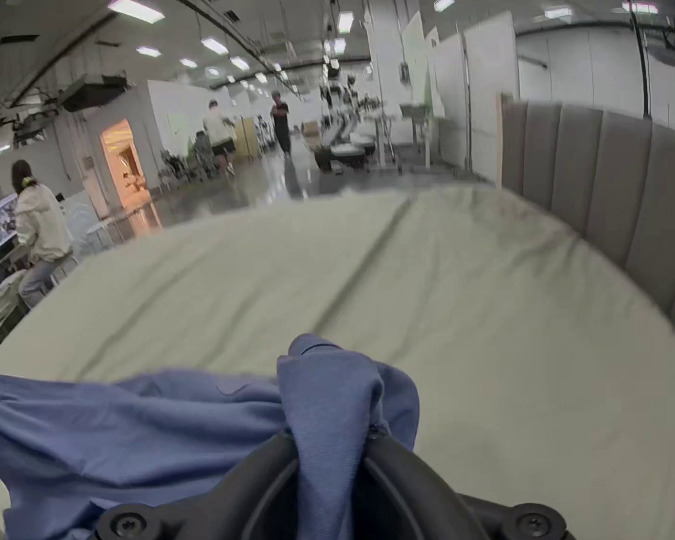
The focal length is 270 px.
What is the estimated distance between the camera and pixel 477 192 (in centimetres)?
89.2

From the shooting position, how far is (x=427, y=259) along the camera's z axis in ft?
1.683

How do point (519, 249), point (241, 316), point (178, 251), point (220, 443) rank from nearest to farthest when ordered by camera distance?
point (220, 443), point (241, 316), point (519, 249), point (178, 251)

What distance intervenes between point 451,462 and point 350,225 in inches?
23.22

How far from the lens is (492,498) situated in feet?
0.517

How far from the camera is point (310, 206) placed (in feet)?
2.971

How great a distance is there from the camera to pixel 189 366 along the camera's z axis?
1.096 feet

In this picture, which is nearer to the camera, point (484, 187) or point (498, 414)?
point (498, 414)

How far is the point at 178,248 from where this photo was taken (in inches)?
30.25

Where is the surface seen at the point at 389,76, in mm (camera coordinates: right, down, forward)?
(1095, -4110, 4806)

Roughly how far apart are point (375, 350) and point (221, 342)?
8.91 inches

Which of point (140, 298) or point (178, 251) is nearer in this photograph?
point (140, 298)

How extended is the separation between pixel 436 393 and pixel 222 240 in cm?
69.1

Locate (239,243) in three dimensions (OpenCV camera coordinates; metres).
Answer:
(-0.263, -0.075, 0.701)

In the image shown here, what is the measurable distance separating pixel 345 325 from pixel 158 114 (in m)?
7.938

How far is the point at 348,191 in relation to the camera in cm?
293.8

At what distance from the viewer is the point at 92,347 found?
0.388m

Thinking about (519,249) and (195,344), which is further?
(519,249)

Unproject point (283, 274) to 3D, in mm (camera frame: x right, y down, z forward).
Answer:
(-104, 7, 523)

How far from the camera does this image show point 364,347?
0.339 metres

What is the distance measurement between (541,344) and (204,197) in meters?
4.853

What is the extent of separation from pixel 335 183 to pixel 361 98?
2.034 meters

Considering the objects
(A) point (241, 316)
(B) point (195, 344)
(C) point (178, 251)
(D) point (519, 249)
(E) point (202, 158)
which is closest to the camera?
(B) point (195, 344)
